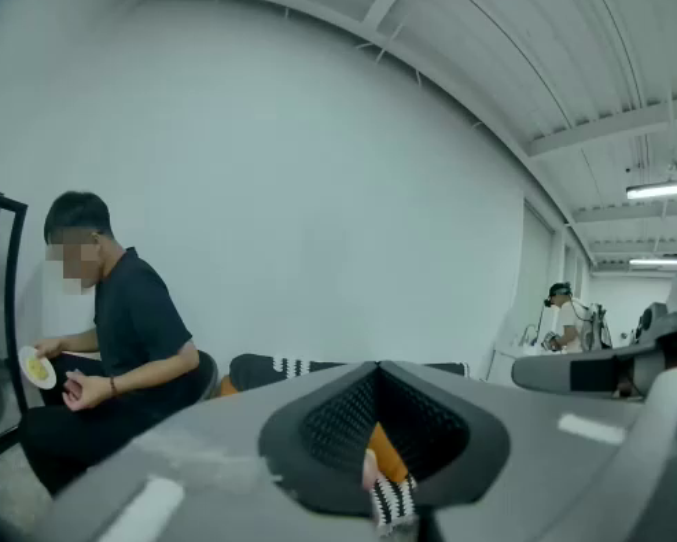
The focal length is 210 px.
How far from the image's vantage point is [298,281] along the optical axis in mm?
1004

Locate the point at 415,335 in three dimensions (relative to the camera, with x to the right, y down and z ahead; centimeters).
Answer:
(46.2, 40.6, 120.5)

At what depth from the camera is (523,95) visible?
0.955m

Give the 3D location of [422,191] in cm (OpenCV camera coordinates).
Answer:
(53.5, -52.1, 122.4)

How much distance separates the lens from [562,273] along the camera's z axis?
2144 millimetres

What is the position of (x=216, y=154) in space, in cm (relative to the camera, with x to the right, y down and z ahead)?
(-60.5, -54.1, 87.8)

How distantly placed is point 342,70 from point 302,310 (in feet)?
4.975

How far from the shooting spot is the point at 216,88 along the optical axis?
84.7 centimetres

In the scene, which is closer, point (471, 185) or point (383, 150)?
point (383, 150)

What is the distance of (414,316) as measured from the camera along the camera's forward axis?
1202mm

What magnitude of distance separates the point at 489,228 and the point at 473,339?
0.938 meters

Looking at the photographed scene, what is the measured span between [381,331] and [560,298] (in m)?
1.839

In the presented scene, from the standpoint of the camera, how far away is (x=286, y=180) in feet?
3.223

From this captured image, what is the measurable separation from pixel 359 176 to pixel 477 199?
105.1cm

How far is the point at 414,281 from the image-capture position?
1.199 meters

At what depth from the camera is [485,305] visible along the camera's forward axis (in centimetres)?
142.3

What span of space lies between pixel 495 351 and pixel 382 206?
5.196 ft

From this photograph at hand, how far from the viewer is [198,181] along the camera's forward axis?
0.860m

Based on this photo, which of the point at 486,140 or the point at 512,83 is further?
the point at 486,140

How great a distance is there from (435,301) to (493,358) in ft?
3.048

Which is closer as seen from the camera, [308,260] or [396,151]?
[308,260]
